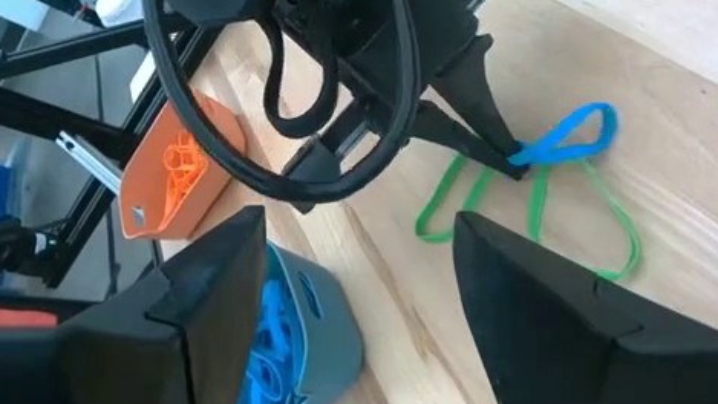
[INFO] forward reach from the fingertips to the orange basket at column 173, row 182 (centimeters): 38.0
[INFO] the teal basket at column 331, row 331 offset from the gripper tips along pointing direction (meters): 0.139
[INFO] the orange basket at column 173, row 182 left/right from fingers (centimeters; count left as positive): 16.2
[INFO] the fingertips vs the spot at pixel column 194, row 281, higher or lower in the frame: higher
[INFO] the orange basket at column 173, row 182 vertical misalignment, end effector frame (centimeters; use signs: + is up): -16.8
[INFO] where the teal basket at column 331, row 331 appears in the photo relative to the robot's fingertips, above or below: below
